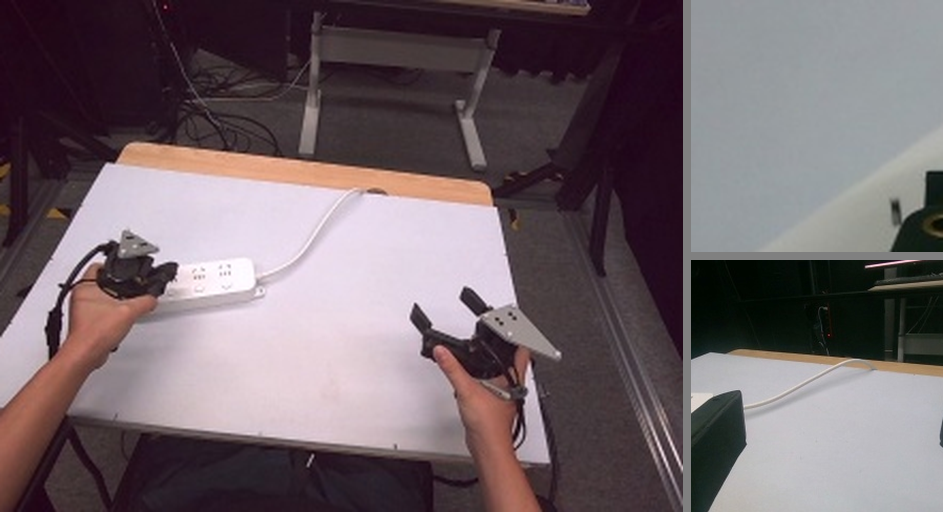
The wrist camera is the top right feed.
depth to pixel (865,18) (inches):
9
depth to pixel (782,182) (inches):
8
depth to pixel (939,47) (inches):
8
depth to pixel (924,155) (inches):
6
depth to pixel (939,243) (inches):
3
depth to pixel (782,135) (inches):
8
